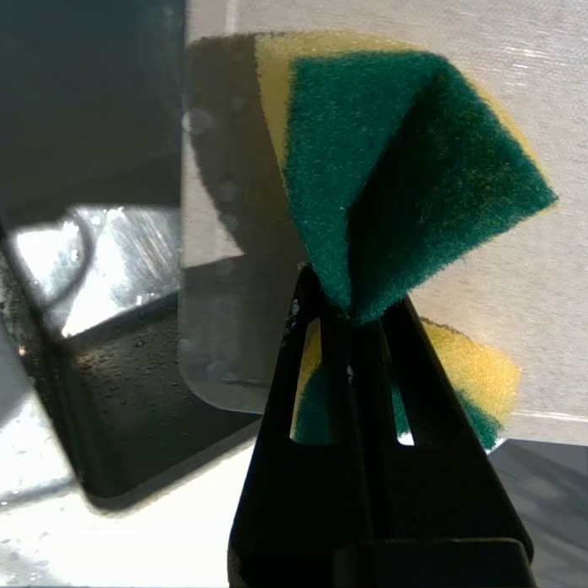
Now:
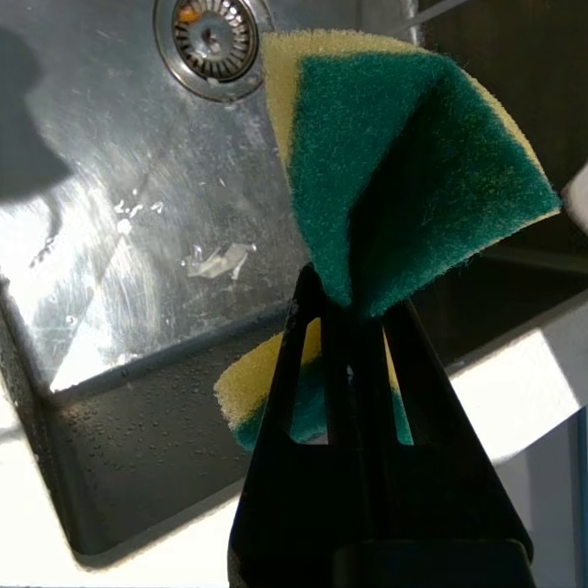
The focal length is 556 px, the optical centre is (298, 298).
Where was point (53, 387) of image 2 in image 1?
[65, 332]
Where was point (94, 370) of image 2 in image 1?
[109, 313]
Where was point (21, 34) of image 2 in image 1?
out of view
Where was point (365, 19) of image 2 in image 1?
out of view
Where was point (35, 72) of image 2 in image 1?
out of view
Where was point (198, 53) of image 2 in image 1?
out of view
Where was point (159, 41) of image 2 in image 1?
out of view
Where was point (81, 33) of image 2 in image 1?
out of view
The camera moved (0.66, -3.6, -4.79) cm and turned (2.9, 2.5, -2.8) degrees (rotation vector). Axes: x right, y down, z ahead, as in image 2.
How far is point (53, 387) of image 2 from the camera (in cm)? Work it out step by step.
In image 1: (65, 332)
Lens distortion: small
With the camera's turn undone = (65, 332) rotated by (-2.9, -2.5, 2.8) degrees = (33, 349)
Disparity in y = 349 - 387 = -38 px
Pixels from centre = 349 - 298 = 51 px
Depth = (focal length * move down - pixels from centre * move ahead) / disparity = (556 * (-3.6) - 51 * (-4.79)) / (-38) = (-2001.6 - (-244.29)) / (-38) = -1757.31 / (-38) = 46.2 cm
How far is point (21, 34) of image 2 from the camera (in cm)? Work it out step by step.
In image 1: out of view, so can't triangulate
Estimated depth ≈ 41.7 cm
